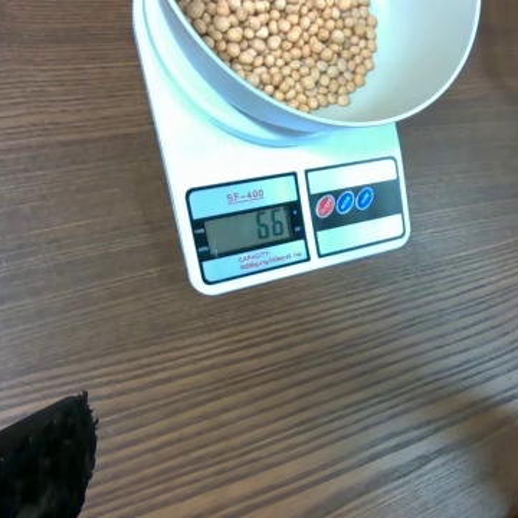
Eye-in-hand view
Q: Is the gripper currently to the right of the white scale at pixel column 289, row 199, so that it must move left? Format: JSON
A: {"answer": true}
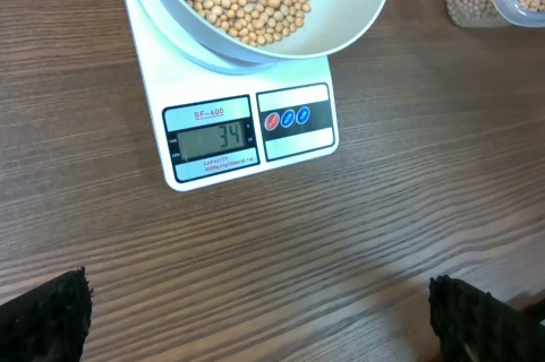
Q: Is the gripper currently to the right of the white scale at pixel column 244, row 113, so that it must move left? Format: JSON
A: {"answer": true}
